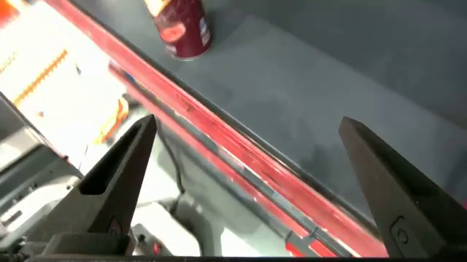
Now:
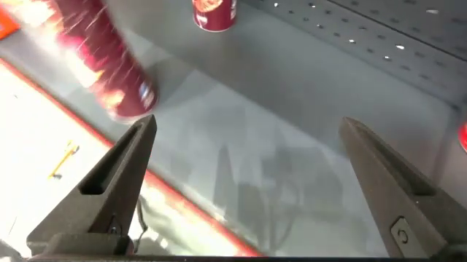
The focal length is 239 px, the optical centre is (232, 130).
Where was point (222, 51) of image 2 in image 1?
out of view
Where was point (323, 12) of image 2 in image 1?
out of view
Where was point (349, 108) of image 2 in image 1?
[401, 36]
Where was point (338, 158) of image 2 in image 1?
[383, 86]
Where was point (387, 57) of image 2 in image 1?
out of view
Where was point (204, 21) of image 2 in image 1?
out of view
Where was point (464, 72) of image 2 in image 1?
out of view
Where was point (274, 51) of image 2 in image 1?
out of view
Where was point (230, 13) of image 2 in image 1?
out of view
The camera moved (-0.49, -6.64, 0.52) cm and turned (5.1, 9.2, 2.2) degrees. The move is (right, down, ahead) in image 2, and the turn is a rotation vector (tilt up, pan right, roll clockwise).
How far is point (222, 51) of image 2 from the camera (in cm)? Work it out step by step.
In image 1: out of view, so can't triangulate
Depth by eye ≈ 36.8 cm
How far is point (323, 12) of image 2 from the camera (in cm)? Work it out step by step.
In image 1: out of view, so can't triangulate
Depth by eye ≈ 33.4 cm
